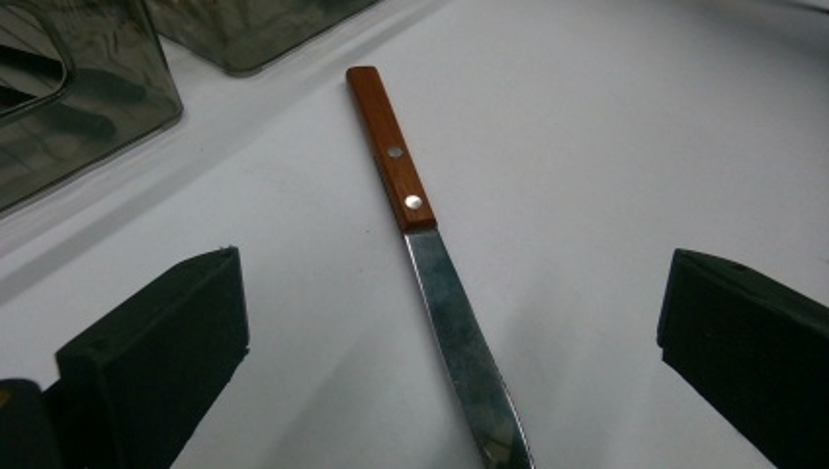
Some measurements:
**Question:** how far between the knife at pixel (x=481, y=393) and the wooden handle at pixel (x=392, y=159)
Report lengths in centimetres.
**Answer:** Around 9.3 centimeters.

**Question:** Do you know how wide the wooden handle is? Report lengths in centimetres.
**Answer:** Around 1.3 centimeters.

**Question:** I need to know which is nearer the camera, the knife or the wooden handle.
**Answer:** The knife.

